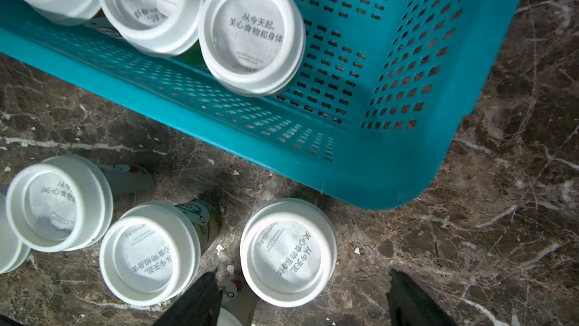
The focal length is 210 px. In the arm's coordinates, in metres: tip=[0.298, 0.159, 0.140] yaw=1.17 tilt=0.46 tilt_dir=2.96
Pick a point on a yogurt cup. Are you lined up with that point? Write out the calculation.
Yogurt cup: pixel (288, 238)
Spot straight below the gripper: (310, 235)
Error right in the picture ≈ -0.017 m
Error up in the picture ≈ -0.006 m
Picture right, in the arm's axes = (cos(yaw), sin(yaw)) = (cos(1.17), sin(1.17)) = (0.390, 0.921)
Picture up, in the arm's axes = (-sin(yaw), cos(yaw)) = (-0.921, 0.390)
Move = error right · picture right + error up · picture up = -0.017 · (0.390, 0.921) + (-0.006) · (-0.921, 0.390) = (-0.001, -0.018) m
Goal = tip + move = (0.298, 0.159) + (-0.001, -0.018) = (0.297, 0.141) m
Distance to move = √((-0.001)² + (-0.018)²) = 0.018 m
Lined up (within 0.02 m)? 0.018 < 0.02, so yes
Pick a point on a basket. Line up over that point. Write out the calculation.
Basket: pixel (406, 27)
Spot straight below the gripper: (310, 235)
Error right in the picture ≈ 0.076 m
Error up in the picture ≈ 0.152 m
Picture right, in the arm's axes = (cos(yaw), sin(yaw)) = (cos(1.17), sin(1.17)) = (0.390, 0.921)
Picture up, in the arm's axes = (-sin(yaw), cos(yaw)) = (-0.921, 0.390)
Move = error right · picture right + error up · picture up = 0.076 · (0.390, 0.921) + 0.152 · (-0.921, 0.390) = (-0.110, 0.129) m
Goal = tip + move = (0.298, 0.159) + (-0.110, 0.129) = (0.188, 0.288) m
Distance to move = √((-0.110)² + 0.129²) = 0.170 m
Lined up before the move (within 0.02 m)? 0.170 ≥ 0.02, so no
